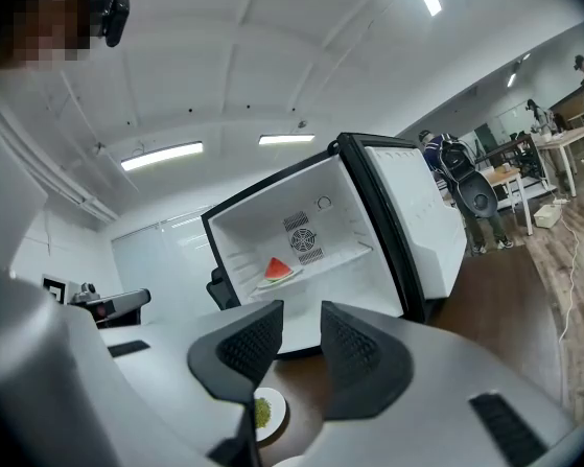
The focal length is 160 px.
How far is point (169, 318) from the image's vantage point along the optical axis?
7.606 ft

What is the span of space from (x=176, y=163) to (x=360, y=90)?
4.28 metres

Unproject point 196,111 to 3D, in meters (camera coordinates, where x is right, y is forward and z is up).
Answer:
(-1.708, 2.119, 2.107)

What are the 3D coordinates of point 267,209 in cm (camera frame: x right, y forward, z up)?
(-8.0, 51.4, 7.9)

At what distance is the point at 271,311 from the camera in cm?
9.8

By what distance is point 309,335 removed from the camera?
41.3 cm

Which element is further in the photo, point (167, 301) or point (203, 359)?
point (167, 301)

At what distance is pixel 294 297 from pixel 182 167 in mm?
3782

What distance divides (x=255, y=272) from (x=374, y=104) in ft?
12.48

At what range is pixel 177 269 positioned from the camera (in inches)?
101.99

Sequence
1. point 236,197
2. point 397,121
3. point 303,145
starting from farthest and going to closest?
point 303,145 → point 397,121 → point 236,197

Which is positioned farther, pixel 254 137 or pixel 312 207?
pixel 254 137

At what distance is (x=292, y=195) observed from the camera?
0.48 meters

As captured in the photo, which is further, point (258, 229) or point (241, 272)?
point (258, 229)

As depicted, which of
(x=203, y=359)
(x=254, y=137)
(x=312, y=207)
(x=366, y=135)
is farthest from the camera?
(x=254, y=137)

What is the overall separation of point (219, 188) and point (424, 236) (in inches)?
143.97

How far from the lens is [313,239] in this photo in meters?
0.56

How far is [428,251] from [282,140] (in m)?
3.08

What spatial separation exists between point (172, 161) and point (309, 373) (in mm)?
3932

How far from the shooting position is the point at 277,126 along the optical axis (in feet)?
10.51

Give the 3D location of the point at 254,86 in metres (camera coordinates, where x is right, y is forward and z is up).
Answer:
(-0.706, 2.104, 2.552)

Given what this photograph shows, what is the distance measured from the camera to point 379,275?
1.244ft

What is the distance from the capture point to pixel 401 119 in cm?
214.1
